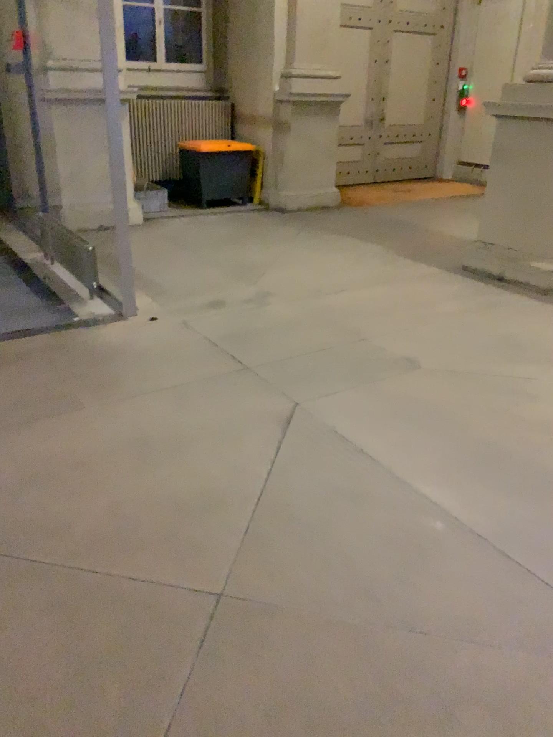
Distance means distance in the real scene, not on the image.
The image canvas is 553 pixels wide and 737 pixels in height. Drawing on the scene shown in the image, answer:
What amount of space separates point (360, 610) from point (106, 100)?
3.02 metres

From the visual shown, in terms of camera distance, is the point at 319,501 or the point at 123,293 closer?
the point at 319,501

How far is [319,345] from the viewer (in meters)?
3.62

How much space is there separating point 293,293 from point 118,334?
136cm

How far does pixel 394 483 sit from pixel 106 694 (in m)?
1.27

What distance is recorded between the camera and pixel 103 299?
168 inches

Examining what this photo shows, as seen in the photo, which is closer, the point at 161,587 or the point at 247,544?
the point at 161,587

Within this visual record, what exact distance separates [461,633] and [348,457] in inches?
35.8

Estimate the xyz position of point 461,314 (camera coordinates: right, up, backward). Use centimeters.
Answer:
(126, 32, -418)

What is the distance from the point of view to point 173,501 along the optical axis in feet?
7.37

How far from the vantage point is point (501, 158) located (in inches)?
190

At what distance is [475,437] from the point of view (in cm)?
272

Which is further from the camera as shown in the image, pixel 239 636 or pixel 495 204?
pixel 495 204

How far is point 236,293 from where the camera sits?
4441 millimetres

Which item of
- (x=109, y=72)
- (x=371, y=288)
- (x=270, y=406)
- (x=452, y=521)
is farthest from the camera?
(x=371, y=288)

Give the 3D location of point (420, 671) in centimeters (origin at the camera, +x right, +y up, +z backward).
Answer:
(38, -82, -162)

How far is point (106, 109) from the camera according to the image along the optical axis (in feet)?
11.5

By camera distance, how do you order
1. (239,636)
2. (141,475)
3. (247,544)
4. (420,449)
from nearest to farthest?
1. (239,636)
2. (247,544)
3. (141,475)
4. (420,449)

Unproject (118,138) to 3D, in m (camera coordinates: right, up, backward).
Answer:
(-0.92, 1.30, -3.60)

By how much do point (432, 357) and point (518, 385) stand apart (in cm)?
50

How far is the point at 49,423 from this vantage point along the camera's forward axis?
2723 millimetres

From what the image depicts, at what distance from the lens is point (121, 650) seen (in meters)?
1.65

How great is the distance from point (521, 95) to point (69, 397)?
396 cm
